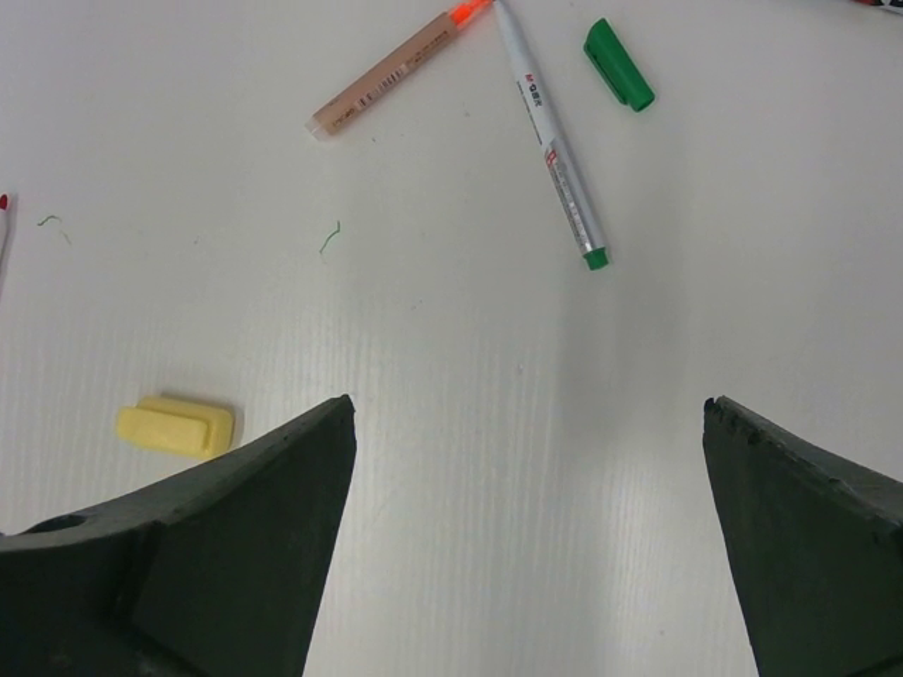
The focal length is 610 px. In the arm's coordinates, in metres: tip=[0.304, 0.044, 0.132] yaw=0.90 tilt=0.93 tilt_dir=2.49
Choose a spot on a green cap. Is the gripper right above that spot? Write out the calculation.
Green cap: at (604, 48)
Going straight down, the gripper lands at: (540, 390)
Offset right in the picture: about 0.029 m
Offset up in the picture: about 0.150 m
Picture right, in the arm's axes = (cos(yaw), sin(yaw)) = (cos(0.90), sin(0.90)) = (0.622, 0.783)
Picture up, in the arm's axes = (-sin(yaw), cos(yaw)) = (-0.783, 0.622)
Move = offset right * picture right + offset up * picture up = 0.029 * (0.622, 0.783) + 0.150 * (-0.783, 0.622) = (-0.099, 0.116) m
Goal = tip + move = (0.304, 0.044) + (-0.099, 0.116) = (0.205, 0.160) m
Distance to move = sqrt((-0.099)^2 + 0.116^2) = 0.153 m
Lined up (within 0.02 m)? 0.153 >= 0.02, so no
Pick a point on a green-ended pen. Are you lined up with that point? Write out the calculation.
Green-ended pen: at (567, 179)
Going straight down, the gripper lands at: (540, 390)
Offset right in the picture: about 0.013 m
Offset up in the picture: about 0.092 m
Picture right, in the arm's axes = (cos(yaw), sin(yaw)) = (cos(0.90), sin(0.90)) = (0.622, 0.783)
Picture up, in the arm's axes = (-sin(yaw), cos(yaw)) = (-0.783, 0.622)
Move = offset right * picture right + offset up * picture up = 0.013 * (0.622, 0.783) + 0.092 * (-0.783, 0.622) = (-0.064, 0.067) m
Goal = tip + move = (0.304, 0.044) + (-0.064, 0.067) = (0.240, 0.111) m
Distance to move = sqrt((-0.064)^2 + 0.067^2) = 0.093 m
Lined up (within 0.02 m)? 0.093 >= 0.02, so no
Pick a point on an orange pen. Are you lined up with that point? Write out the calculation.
Orange pen: at (429, 41)
Going straight down, the gripper lands at: (540, 390)
Offset right in the picture: about -0.049 m
Offset up in the picture: about 0.157 m
Picture right, in the arm's axes = (cos(yaw), sin(yaw)) = (cos(0.90), sin(0.90)) = (0.622, 0.783)
Picture up, in the arm's axes = (-sin(yaw), cos(yaw)) = (-0.783, 0.622)
Move = offset right * picture right + offset up * picture up = -0.049 * (0.622, 0.783) + 0.157 * (-0.783, 0.622) = (-0.153, 0.059) m
Goal = tip + move = (0.304, 0.044) + (-0.153, 0.059) = (0.151, 0.103) m
Distance to move = sqrt((-0.153)^2 + 0.059^2) = 0.164 m
Lined up (within 0.02 m)? 0.164 >= 0.02, so no
